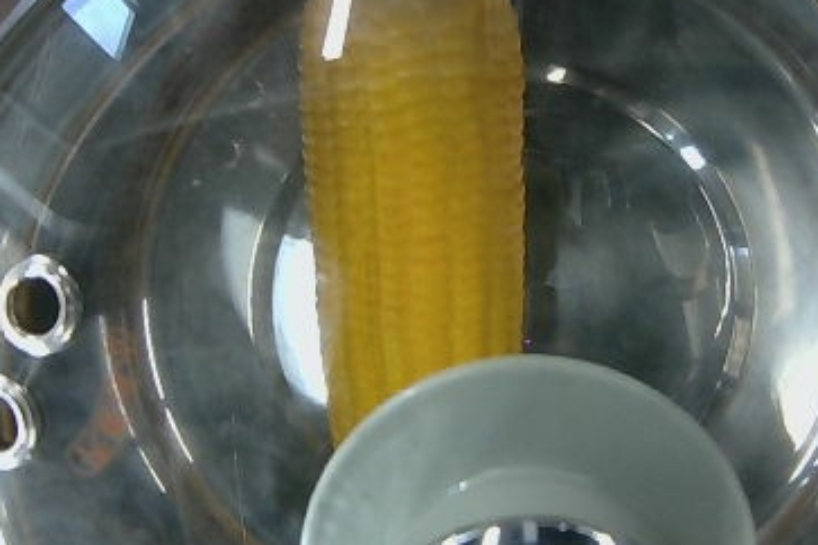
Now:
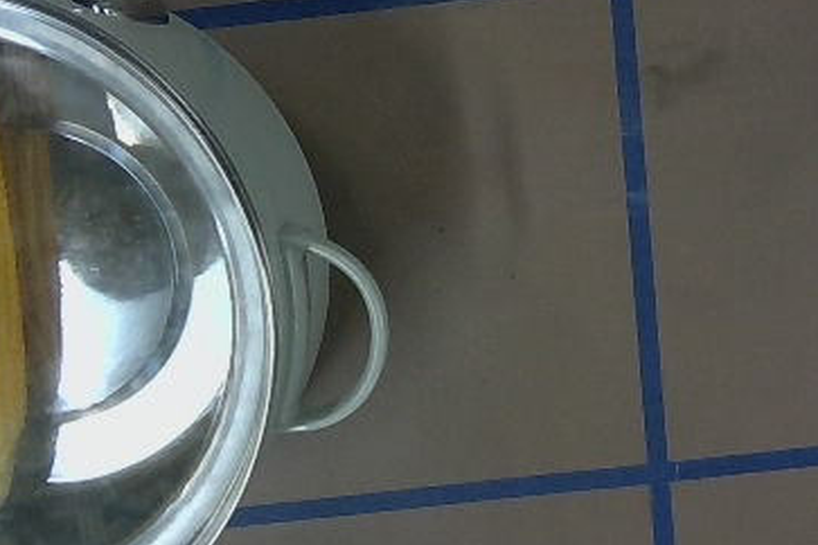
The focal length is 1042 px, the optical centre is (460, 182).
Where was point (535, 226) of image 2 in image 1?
out of view
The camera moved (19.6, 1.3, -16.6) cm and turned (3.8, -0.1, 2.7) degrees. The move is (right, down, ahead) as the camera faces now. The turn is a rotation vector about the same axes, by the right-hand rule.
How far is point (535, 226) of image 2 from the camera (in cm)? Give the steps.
Match in image 1: out of view, so can't triangulate
Estimated depth: about 48.5 cm
